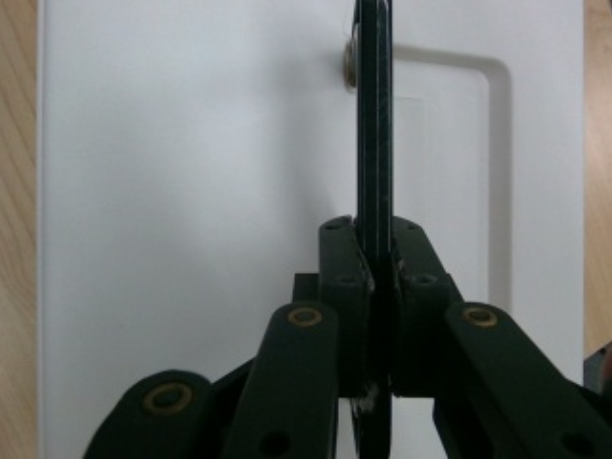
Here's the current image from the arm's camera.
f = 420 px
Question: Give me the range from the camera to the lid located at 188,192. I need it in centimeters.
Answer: 23

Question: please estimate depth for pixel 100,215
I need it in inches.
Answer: 9

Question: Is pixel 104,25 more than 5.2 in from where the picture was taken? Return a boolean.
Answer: true

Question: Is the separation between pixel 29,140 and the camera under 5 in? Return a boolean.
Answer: false

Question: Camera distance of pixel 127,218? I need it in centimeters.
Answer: 22

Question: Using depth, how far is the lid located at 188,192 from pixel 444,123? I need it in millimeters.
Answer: 162

